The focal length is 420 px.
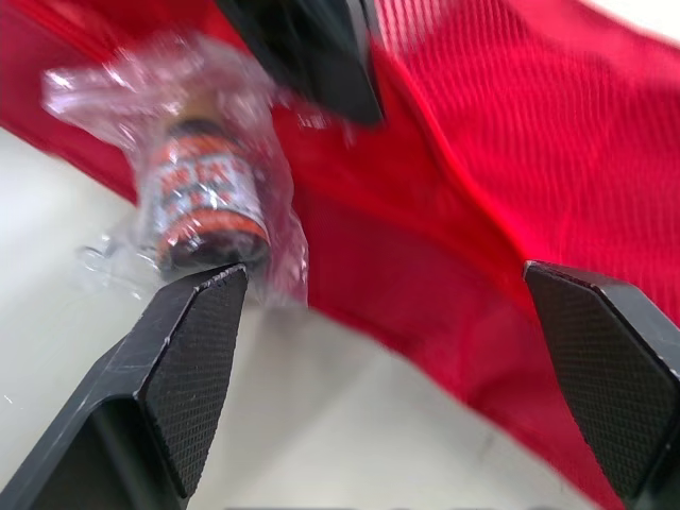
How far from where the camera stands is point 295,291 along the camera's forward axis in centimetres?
12.4

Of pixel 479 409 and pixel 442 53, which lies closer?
pixel 479 409

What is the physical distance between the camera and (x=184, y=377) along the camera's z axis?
2.58 inches

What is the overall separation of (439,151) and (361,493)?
0.10 metres

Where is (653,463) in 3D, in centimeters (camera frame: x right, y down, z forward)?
(4.6, 3.1, 6.0)

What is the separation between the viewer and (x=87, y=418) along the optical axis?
5.1 centimetres

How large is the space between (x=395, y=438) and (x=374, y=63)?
10.3 cm

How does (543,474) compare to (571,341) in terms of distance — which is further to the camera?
(543,474)

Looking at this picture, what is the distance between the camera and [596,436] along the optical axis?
0.07 m

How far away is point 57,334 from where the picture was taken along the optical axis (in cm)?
11.0

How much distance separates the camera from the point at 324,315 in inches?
4.87

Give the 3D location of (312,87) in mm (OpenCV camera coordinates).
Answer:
(-7, -43, 106)

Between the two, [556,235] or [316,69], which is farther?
[556,235]

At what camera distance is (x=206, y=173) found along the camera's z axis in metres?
0.10

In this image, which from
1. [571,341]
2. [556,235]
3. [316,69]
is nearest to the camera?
[571,341]

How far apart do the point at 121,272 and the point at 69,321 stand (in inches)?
0.72

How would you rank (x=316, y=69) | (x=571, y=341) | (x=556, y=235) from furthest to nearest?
(x=556, y=235) > (x=316, y=69) > (x=571, y=341)

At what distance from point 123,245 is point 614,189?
174mm

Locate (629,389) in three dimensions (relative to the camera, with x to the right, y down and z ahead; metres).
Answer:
(0.045, 0.021, 0.064)

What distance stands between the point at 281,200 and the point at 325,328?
0.135 feet

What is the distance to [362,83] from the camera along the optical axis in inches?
3.95

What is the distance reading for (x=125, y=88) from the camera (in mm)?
116

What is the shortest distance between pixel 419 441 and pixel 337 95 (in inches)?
3.93
